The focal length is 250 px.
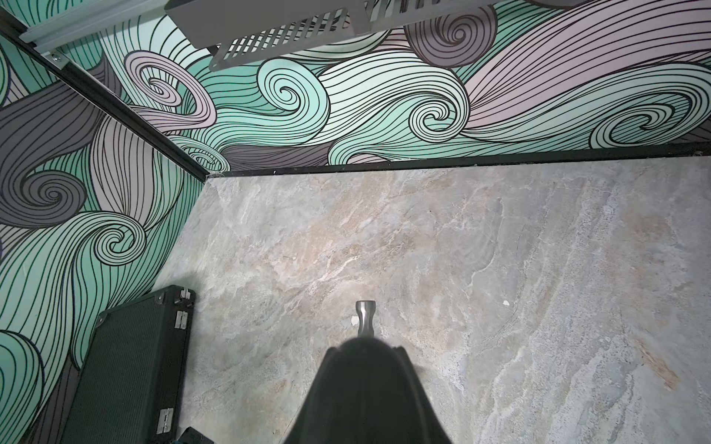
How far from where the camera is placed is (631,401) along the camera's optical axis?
0.31 meters

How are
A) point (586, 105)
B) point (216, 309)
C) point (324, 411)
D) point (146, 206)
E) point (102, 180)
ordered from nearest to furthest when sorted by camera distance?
point (324, 411) → point (586, 105) → point (216, 309) → point (102, 180) → point (146, 206)

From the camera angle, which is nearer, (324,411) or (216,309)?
(324,411)

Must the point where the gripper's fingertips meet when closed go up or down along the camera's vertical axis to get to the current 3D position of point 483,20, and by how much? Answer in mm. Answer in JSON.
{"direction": "up", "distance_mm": 308}

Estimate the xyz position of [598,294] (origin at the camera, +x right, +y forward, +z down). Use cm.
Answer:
(34.3, 36.2, 10.2)

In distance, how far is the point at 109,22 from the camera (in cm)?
40.8

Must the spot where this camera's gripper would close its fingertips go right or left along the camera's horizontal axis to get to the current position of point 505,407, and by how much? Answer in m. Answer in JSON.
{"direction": "right", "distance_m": 0.193}

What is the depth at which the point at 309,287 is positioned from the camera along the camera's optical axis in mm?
502

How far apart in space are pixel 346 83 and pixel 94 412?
2.379 ft

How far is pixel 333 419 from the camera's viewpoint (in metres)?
0.07

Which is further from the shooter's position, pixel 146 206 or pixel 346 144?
pixel 146 206

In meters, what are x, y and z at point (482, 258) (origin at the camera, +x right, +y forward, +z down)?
(0.208, 0.431, 0.062)

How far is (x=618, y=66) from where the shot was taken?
14.17 inches

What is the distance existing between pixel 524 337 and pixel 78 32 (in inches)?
34.37

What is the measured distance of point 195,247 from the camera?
2.138ft

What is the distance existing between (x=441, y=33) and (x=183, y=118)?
61.5 cm

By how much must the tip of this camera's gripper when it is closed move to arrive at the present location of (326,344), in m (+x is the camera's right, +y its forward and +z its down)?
(-0.063, 0.345, 0.155)

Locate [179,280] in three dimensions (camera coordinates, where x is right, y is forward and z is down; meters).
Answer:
(-0.450, 0.615, 0.140)

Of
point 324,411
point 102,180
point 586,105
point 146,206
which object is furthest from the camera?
point 146,206

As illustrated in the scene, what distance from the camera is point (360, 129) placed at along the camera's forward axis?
0.55 metres

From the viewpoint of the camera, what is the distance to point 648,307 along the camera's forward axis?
1.114 ft

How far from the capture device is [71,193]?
0.55 meters

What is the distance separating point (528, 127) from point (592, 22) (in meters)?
0.16

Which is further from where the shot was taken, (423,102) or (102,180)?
(102,180)

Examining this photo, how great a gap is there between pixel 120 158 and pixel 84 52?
0.698 ft

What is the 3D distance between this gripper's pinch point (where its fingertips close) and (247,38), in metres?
0.35

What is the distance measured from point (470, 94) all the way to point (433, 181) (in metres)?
0.16
